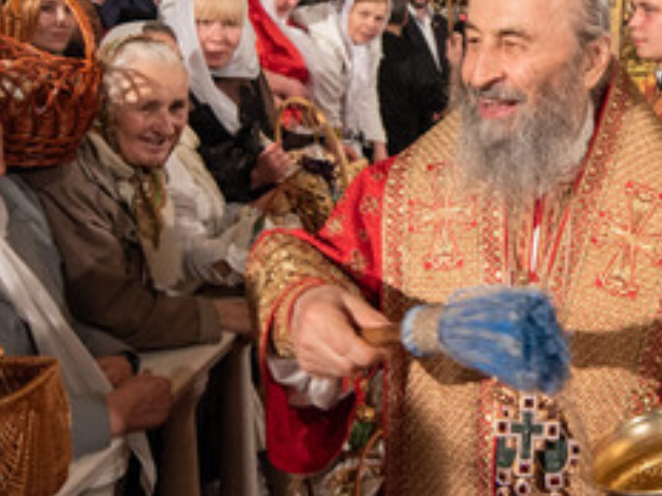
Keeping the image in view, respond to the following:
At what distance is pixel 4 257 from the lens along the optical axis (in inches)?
100

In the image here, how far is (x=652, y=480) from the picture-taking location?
54.5 inches

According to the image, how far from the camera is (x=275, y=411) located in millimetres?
2157

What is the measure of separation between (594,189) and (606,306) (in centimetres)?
26

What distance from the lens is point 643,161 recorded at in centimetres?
198

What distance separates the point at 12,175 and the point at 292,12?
15.1 feet

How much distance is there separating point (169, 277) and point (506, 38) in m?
2.03

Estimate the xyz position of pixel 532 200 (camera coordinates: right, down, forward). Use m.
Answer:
(0.45, -0.11, 2.04)

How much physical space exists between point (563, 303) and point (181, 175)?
231 cm

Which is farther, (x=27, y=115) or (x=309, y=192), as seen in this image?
(x=309, y=192)

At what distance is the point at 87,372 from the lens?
2543 millimetres

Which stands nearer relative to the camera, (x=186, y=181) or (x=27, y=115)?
(x=27, y=115)

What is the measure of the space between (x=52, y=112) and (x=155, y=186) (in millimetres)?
803

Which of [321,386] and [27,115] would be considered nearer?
[321,386]

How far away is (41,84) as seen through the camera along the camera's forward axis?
282cm

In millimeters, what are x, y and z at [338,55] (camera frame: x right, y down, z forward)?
(101, -1436, 7081)

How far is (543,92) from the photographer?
6.33 ft

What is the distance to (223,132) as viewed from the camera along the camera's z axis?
15.1ft

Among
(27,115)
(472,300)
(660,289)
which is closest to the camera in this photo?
(472,300)

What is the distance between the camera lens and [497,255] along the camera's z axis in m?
2.01

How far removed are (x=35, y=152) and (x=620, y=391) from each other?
1780mm

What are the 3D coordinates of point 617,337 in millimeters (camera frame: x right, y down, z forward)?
(608, 191, 1894)

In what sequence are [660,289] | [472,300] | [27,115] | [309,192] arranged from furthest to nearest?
1. [309,192]
2. [27,115]
3. [660,289]
4. [472,300]
